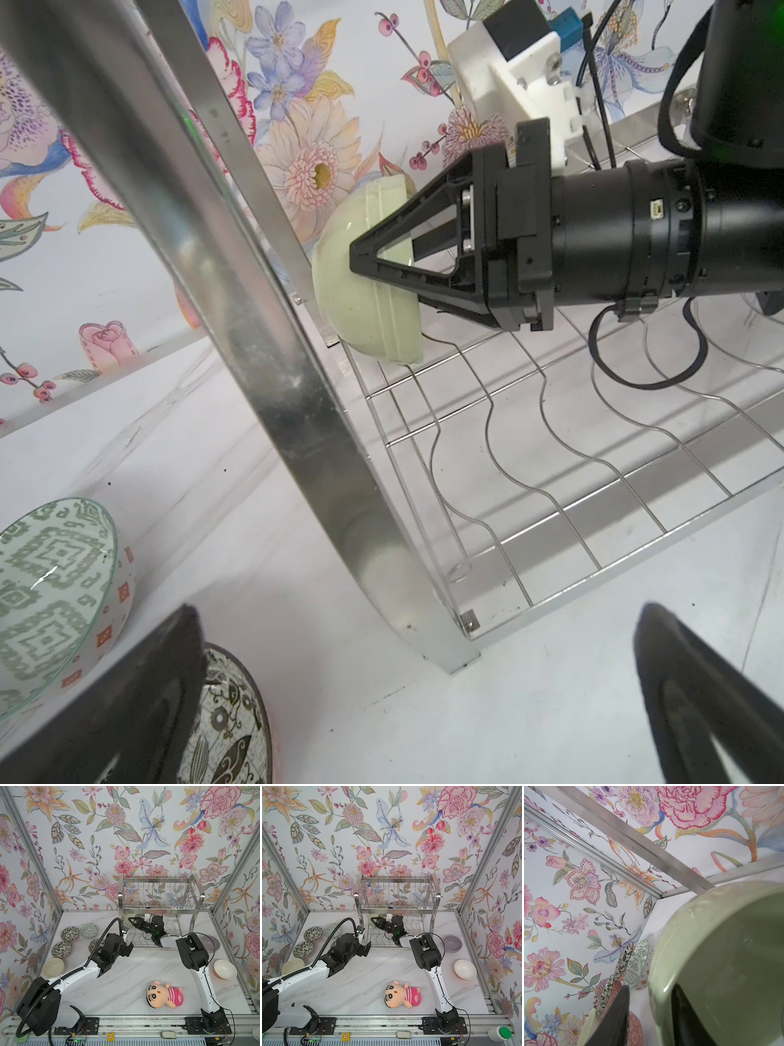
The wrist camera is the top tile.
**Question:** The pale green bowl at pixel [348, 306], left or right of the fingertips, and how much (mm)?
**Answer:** left 40 millimetres

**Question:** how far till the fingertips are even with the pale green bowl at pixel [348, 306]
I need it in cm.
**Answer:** about 19.8 centimetres

